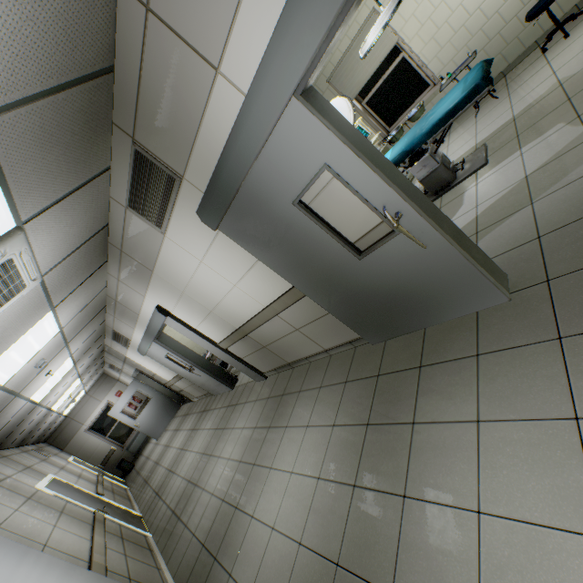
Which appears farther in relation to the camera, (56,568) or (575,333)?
(56,568)

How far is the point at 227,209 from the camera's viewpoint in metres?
2.55

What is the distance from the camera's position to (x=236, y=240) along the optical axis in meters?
2.89

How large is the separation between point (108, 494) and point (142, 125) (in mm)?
8864

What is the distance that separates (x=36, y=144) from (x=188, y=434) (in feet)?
25.3

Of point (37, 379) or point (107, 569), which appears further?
point (37, 379)

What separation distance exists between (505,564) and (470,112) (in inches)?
251

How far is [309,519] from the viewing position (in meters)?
2.53

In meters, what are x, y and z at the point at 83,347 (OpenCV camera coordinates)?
(-4.72, 1.27, 6.61)

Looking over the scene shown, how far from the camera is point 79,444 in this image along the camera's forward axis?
11.7 meters

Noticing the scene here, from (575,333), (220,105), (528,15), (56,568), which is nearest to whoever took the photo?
(575,333)

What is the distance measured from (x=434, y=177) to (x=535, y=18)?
2551 millimetres

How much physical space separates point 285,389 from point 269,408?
419 mm

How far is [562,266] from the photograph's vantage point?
204cm

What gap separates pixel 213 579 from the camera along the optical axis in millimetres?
3109

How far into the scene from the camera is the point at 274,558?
102 inches

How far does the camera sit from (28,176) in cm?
204

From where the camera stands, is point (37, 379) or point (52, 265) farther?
point (37, 379)

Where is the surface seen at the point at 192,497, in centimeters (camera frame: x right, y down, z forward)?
(-167, 349, 493)

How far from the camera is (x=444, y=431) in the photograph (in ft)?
6.60

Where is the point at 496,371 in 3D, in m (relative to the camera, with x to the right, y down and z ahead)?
(1.39, 0.54, 1.97)

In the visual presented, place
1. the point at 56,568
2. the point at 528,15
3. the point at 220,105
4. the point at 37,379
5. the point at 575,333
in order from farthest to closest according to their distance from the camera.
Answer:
the point at 37,379 → the point at 528,15 → the point at 56,568 → the point at 220,105 → the point at 575,333

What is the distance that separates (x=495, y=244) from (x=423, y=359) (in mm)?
1279
